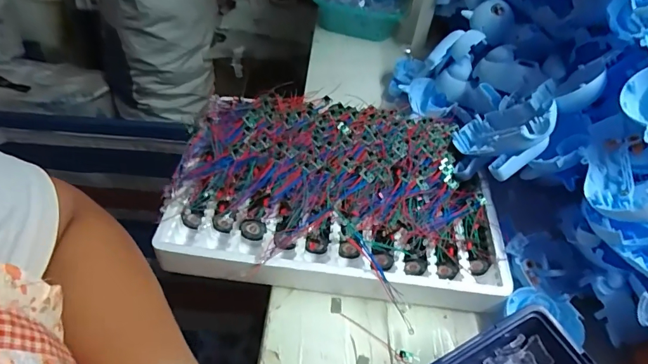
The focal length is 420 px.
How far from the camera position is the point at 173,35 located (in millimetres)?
1009

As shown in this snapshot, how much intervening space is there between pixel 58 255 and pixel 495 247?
385 mm

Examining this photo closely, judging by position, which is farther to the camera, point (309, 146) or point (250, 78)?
point (250, 78)

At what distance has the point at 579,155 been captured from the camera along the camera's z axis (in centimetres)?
39.0

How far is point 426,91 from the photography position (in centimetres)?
59.7

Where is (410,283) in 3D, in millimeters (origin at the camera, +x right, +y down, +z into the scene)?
(82, 95, 392)

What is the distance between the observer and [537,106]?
1.444ft

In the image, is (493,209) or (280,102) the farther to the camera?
(280,102)

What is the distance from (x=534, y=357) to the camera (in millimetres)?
341

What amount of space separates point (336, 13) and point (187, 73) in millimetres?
505

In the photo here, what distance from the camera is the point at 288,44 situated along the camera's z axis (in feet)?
3.741

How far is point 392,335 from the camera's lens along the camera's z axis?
1.293 ft

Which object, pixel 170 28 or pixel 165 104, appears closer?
pixel 170 28

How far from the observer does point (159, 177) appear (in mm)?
1106

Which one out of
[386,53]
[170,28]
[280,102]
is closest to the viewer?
[280,102]

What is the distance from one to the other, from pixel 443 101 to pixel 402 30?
0.255 meters

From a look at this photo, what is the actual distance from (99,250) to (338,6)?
62.3 centimetres

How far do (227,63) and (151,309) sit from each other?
967 millimetres

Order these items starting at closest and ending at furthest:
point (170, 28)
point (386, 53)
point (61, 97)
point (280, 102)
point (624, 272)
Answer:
point (624, 272), point (280, 102), point (386, 53), point (170, 28), point (61, 97)

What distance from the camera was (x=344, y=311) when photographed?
0.412m

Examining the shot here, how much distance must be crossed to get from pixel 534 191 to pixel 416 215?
0.194m

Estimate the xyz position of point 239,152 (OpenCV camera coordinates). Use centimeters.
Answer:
(-9.2, -3.2, 45.3)

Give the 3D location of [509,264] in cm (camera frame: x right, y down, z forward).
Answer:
(18.6, 8.2, 41.6)
